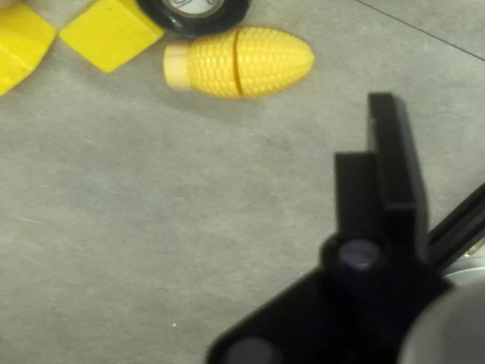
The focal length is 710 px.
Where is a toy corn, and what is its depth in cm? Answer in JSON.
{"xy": [240, 63], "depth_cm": 36.2}
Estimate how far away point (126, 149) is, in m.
0.455
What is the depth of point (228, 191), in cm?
48.3
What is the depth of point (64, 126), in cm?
44.2
